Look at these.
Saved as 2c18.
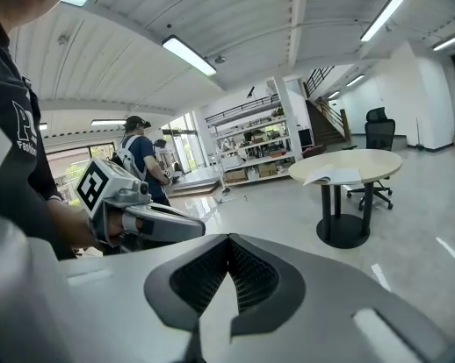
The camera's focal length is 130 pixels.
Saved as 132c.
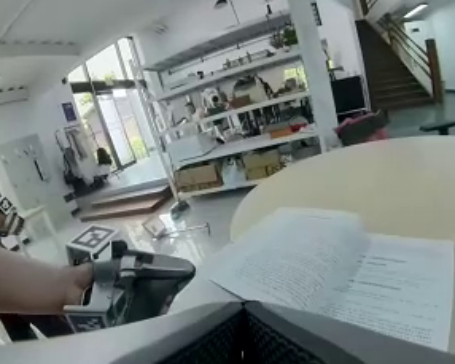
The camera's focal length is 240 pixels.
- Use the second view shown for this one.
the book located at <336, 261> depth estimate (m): 0.36
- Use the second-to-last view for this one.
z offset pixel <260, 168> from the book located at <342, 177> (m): 2.52
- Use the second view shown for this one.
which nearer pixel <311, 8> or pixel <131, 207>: pixel <311, 8>
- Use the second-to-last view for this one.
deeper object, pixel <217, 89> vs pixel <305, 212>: pixel <217, 89>
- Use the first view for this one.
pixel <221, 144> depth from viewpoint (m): 3.53
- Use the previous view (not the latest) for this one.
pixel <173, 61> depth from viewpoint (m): 1.73
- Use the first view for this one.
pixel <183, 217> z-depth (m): 0.17
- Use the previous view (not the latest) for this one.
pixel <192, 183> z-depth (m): 4.82
